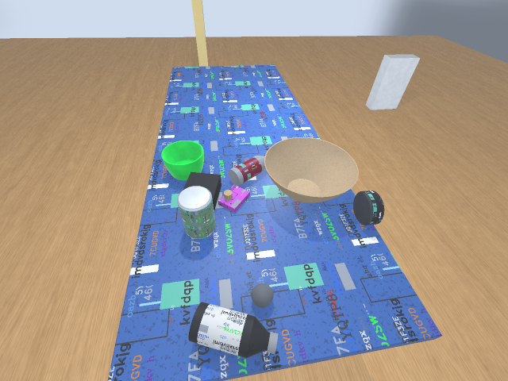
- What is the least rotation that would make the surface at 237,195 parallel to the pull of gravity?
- 90 deg.
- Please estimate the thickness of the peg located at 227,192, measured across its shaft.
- 1 inch.
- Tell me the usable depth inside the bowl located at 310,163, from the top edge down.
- 4 inches.
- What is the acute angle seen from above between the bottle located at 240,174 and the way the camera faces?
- 46 deg.
